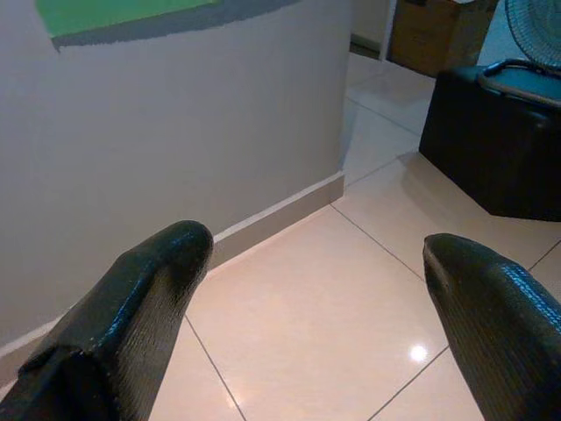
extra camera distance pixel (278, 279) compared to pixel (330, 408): 21 cm
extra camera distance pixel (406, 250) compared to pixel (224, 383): 21 cm
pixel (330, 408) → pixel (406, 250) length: 46 cm
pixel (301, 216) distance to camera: 108 cm
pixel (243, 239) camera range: 97 cm
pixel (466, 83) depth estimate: 101 cm
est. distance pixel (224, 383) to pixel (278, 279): 28 cm
